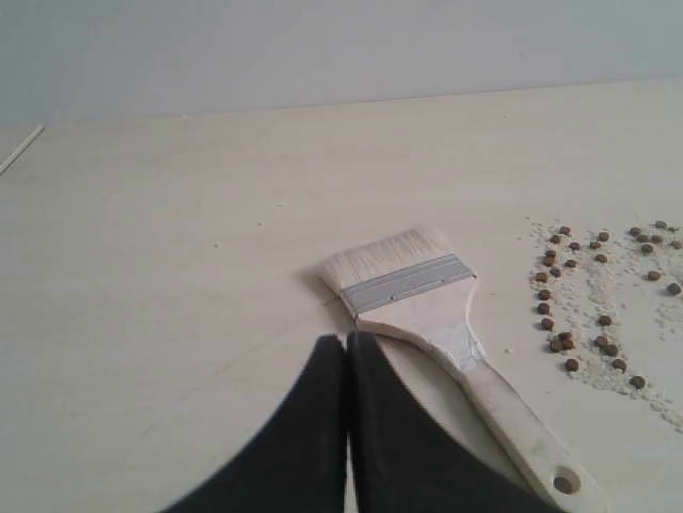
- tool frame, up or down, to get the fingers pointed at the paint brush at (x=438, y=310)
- Down
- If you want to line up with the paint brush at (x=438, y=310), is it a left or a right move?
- Right
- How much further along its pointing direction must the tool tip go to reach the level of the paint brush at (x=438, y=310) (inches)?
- Approximately 8.3 inches
